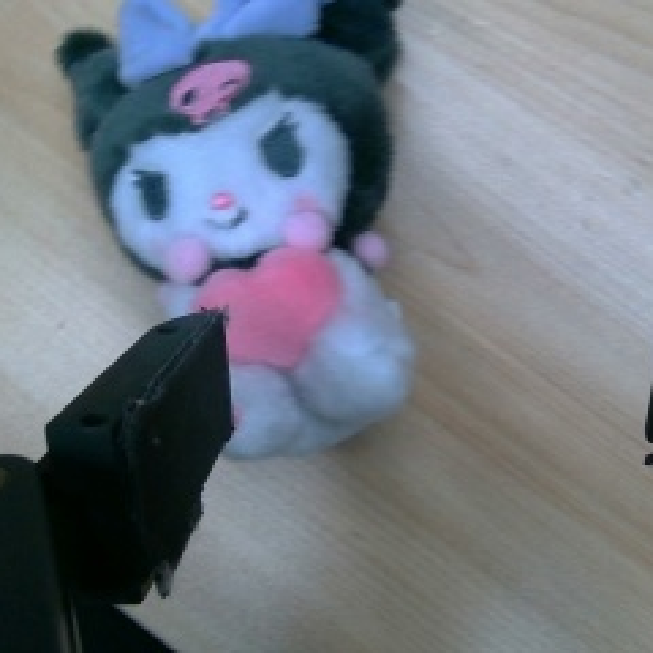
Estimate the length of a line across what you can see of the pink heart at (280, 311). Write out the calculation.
Actual size ≈ 2.1 cm
Endpoints: (253, 266), (305, 353)
Size in pixels = √((305 - 253)² + (353 - 266)²) = 101 px
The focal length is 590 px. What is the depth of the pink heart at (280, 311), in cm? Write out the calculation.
Distance = focal length · actual size / size in pixels = 590 · 2.1 / 101 = 12.3 cm
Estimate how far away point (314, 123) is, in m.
0.13
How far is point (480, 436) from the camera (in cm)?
16.5
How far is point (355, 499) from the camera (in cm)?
16.4
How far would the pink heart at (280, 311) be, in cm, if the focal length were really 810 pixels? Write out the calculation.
Distance = focal length · actual size / size in pixels = 810 · 2.1 / 101 = 16.8 cm
